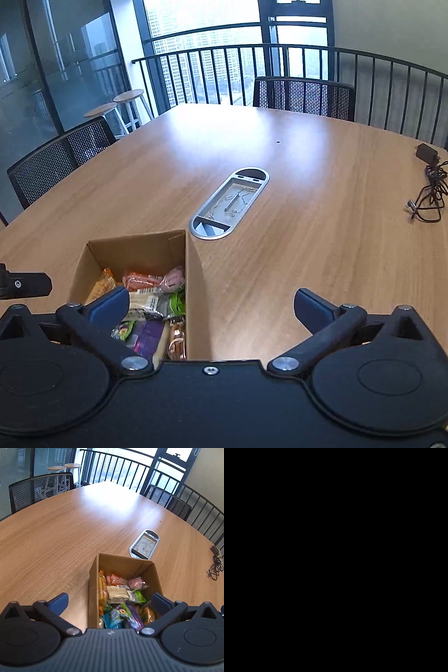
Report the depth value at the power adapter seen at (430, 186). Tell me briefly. Close to 50.0 centimetres.
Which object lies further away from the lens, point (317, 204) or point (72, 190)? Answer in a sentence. The more distant is point (72, 190).
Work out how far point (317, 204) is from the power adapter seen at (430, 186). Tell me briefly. roughly 34.6 centimetres
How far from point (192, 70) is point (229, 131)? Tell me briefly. Straight line: 144.3 centimetres.
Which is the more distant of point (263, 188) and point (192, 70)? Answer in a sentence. Point (192, 70), it's more distant.
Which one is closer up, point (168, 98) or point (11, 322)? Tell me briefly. Point (11, 322).
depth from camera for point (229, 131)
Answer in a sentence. Point (229, 131) sits about 81.1 centimetres away.
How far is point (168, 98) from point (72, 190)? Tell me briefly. Around 185.7 centimetres.
